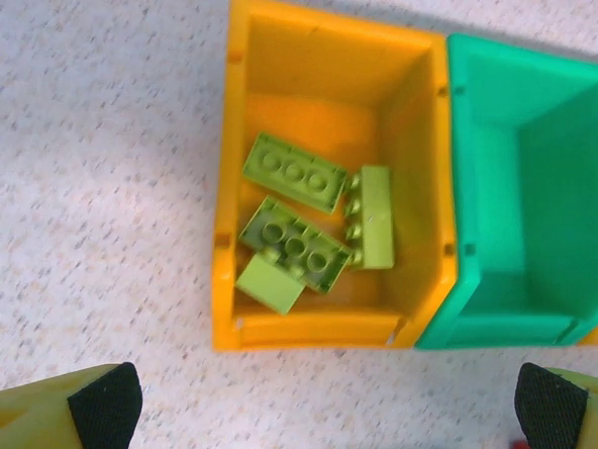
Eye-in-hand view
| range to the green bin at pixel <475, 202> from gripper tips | 14.9 cm |
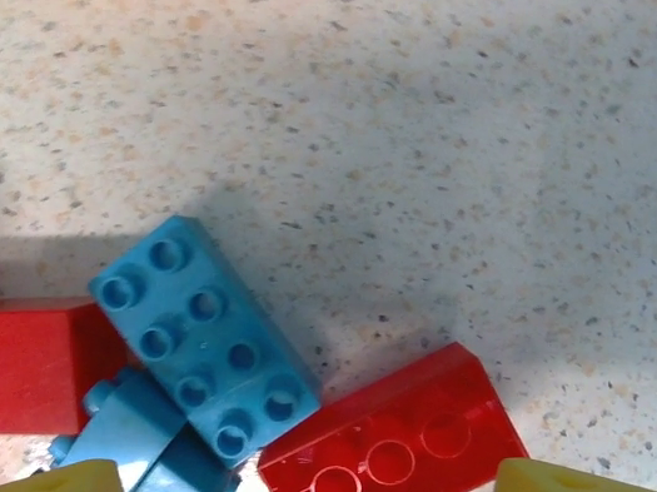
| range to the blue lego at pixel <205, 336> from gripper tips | 5.1 cm |
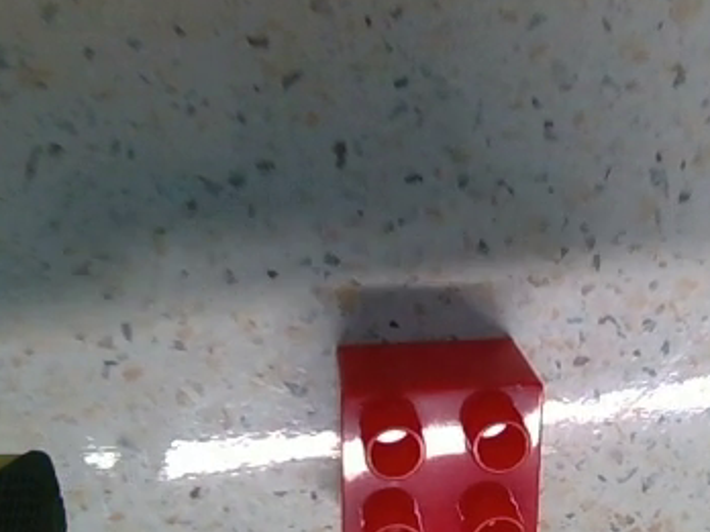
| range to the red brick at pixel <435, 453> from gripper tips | 3.1 cm |
